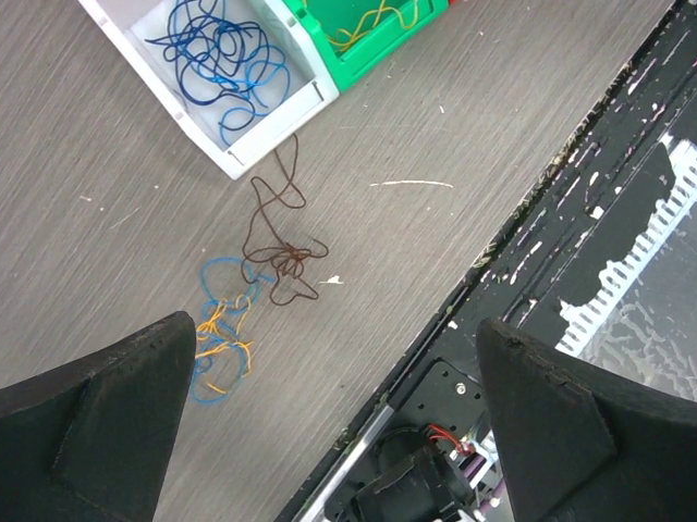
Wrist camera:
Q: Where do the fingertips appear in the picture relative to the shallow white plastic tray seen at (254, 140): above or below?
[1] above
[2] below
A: 2
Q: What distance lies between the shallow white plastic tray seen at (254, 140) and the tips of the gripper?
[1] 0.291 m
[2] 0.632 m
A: 1
